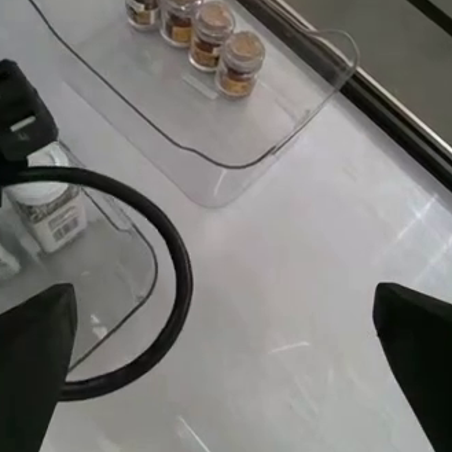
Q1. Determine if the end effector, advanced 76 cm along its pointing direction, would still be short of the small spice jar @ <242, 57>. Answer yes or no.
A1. No

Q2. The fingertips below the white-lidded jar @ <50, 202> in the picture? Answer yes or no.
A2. Yes

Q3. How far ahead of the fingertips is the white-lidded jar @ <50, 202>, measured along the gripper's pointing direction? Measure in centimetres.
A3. ~18.6 cm

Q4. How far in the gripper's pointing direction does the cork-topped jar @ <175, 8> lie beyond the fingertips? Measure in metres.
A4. ~0.373 m

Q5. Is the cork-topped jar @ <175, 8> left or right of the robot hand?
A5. Left

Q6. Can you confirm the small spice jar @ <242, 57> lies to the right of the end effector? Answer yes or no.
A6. Yes

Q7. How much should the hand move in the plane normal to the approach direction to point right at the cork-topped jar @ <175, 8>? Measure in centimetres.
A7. Left 2.3 cm and up 10.0 cm

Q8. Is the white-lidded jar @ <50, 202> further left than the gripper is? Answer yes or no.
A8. Yes

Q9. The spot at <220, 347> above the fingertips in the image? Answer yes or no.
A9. No

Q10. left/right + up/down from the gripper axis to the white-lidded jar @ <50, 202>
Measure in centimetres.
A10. Left 10.2 cm and down 3.4 cm

